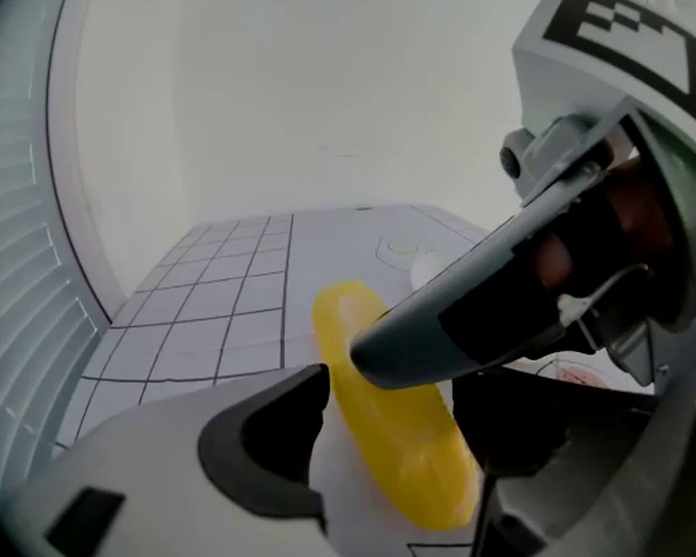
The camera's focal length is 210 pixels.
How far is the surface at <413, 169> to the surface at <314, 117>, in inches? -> 10.1
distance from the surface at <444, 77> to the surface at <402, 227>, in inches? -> 16.0
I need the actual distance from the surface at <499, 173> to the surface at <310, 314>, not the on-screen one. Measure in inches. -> 27.0
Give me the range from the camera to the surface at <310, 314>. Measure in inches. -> 7.5
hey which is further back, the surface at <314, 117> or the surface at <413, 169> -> surface at <413, 169>
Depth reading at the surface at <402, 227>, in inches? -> 14.4
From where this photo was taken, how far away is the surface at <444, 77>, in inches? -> 13.1
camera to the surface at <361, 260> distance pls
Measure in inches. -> 10.6
